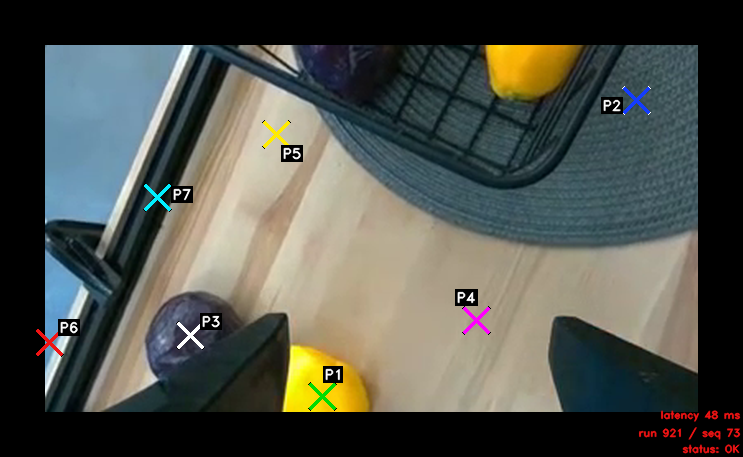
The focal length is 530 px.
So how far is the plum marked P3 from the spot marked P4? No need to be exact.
Approximately 17 centimeters
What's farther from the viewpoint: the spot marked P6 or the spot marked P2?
The spot marked P6
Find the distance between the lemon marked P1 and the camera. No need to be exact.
Approximately 30 centimeters
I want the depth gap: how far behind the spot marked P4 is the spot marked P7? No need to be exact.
Approximately 6 centimeters
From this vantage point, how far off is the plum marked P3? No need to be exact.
Approximately 32 centimeters
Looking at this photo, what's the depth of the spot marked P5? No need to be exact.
Approximately 37 centimeters
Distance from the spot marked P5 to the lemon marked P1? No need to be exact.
Approximately 18 centimeters
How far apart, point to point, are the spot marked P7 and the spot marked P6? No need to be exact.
Approximately 142 centimeters
